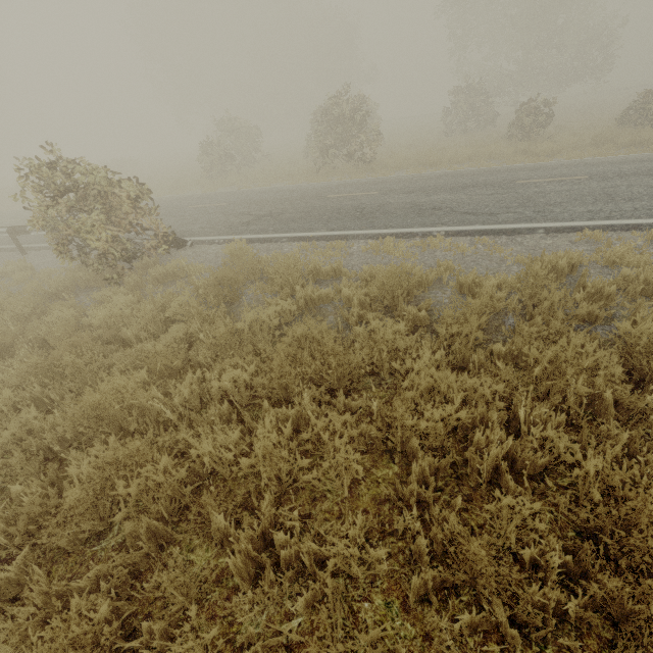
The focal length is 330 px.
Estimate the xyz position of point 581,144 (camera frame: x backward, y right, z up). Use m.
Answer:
(-14.58, 11.37, 8.13)

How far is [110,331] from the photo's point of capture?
5430mm

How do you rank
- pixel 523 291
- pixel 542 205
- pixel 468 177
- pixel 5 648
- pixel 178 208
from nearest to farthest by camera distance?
pixel 5 648 → pixel 523 291 → pixel 542 205 → pixel 468 177 → pixel 178 208

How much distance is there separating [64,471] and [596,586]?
4753 millimetres

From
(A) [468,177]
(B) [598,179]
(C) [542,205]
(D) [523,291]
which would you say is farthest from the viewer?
(A) [468,177]

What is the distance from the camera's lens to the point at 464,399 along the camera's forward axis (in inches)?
139

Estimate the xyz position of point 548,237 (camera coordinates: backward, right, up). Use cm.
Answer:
(-661, 449, 181)

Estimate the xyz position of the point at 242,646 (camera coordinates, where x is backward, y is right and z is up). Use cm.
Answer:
(-218, -56, -214)

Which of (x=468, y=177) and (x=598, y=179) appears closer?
(x=598, y=179)

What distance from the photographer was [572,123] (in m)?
18.7

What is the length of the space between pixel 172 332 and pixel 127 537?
2896 millimetres

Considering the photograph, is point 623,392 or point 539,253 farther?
point 539,253

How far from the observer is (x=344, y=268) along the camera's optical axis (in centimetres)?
614

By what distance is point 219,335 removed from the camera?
4488mm

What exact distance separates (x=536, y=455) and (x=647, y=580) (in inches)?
35.6

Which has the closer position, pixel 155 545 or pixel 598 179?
pixel 155 545

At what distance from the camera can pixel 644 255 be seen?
5141 mm

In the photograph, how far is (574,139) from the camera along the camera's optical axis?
46.3 feet
